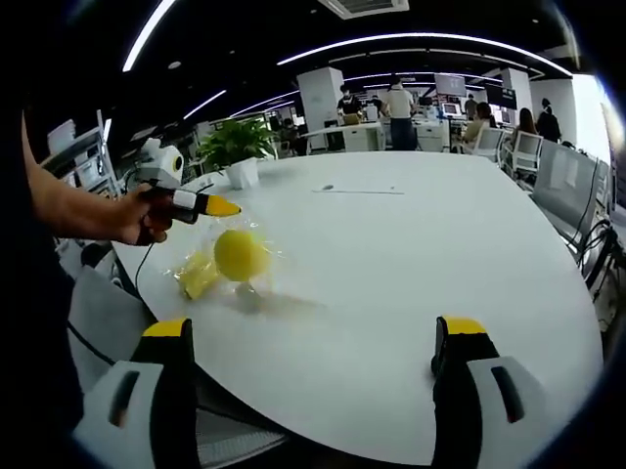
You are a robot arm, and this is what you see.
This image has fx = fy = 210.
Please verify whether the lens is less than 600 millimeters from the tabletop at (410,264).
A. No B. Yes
B. Yes
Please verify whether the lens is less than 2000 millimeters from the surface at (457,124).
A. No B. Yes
A. No
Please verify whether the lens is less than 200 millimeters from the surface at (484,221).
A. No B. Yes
A. No
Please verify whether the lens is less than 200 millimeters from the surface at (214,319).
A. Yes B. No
B. No
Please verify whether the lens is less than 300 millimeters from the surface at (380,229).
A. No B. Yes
A. No
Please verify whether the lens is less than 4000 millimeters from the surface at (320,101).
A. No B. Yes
A. No
